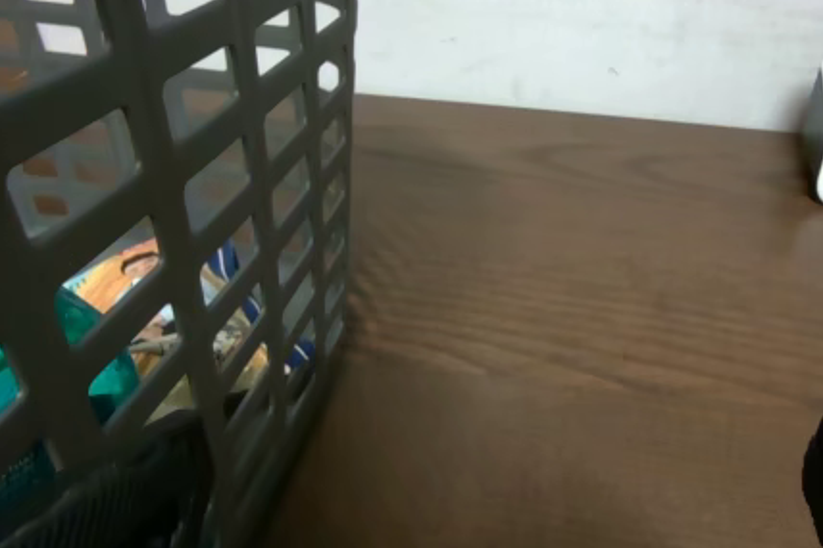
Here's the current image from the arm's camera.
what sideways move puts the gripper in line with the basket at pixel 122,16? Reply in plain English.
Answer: Measured sideways from the fingers, the position of the basket at pixel 122,16 is 6.2 centimeters left.
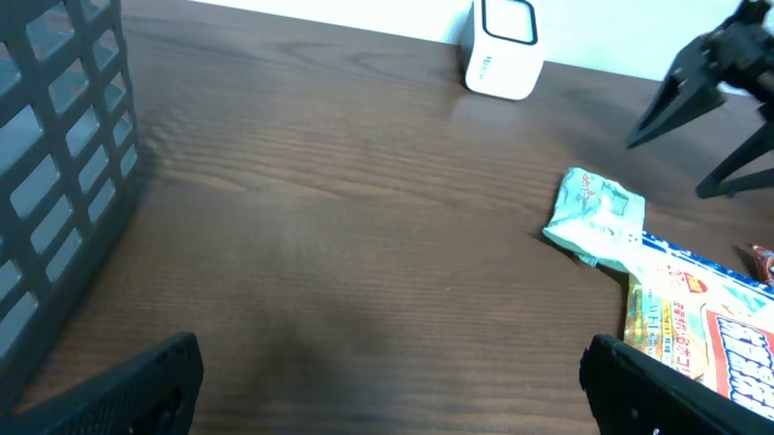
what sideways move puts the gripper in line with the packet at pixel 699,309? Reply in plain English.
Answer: Measured sideways from the fingers, the position of the packet at pixel 699,309 is 22.0 centimeters right.
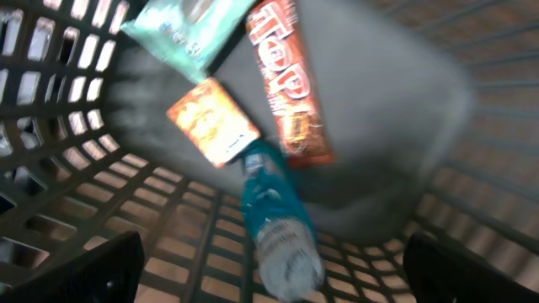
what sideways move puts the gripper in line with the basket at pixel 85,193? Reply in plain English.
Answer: Measured sideways from the fingers, the position of the basket at pixel 85,193 is 13.3 centimeters left.
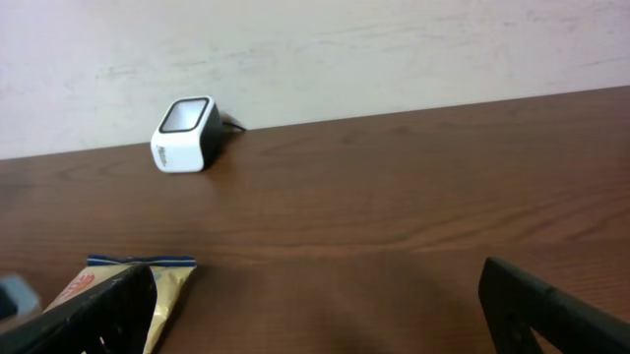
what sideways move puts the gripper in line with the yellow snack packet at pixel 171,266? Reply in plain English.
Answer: Measured sideways from the fingers, the position of the yellow snack packet at pixel 171,266 is 13.6 centimeters left.
